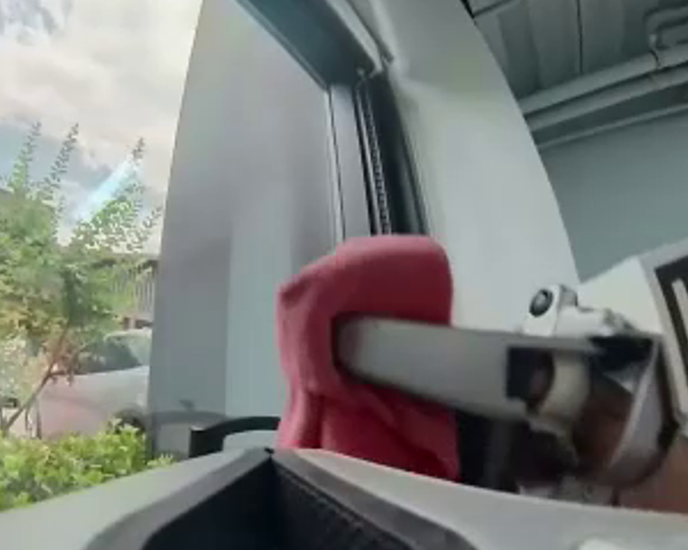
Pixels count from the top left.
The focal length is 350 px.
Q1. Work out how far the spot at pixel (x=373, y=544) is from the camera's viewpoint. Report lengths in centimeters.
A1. 6.4 cm

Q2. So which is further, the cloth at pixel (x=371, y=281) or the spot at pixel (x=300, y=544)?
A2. The cloth at pixel (x=371, y=281)

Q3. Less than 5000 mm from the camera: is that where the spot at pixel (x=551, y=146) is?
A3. Yes

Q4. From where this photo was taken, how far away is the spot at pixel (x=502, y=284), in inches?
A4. 21.7 in

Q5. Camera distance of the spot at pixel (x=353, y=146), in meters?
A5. 0.661 m

